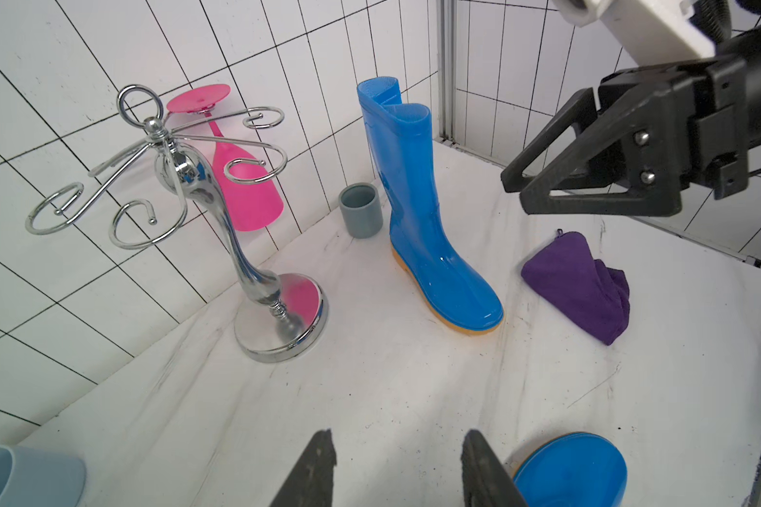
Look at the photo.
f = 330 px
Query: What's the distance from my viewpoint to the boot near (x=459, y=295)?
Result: 45.7 centimetres
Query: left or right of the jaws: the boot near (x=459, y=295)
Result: right
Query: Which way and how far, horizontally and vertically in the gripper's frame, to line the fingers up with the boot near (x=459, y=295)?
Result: right: 10.6 centimetres; down: 16.3 centimetres
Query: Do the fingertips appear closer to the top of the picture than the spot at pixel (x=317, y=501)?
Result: yes
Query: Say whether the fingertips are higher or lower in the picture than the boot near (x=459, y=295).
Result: lower
